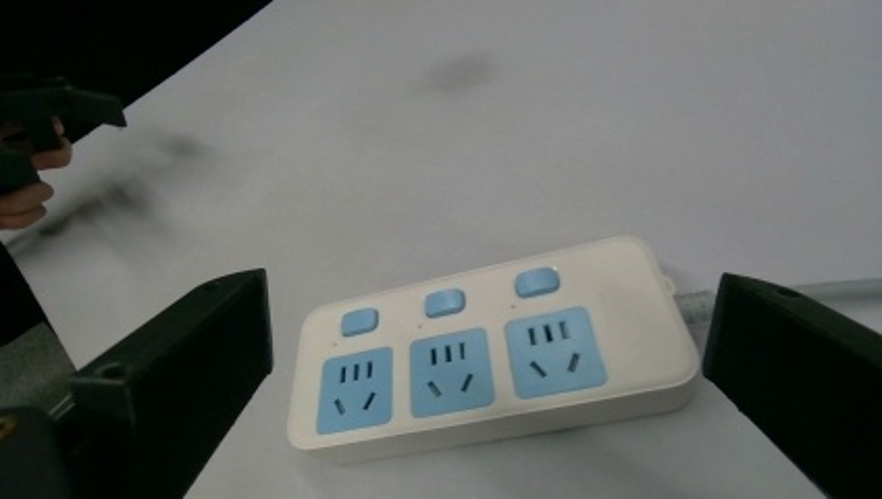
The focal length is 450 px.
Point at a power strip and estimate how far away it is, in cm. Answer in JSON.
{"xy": [531, 346], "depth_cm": 17.8}
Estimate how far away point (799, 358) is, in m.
0.070
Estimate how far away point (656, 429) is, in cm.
17.3
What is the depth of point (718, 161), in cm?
23.6
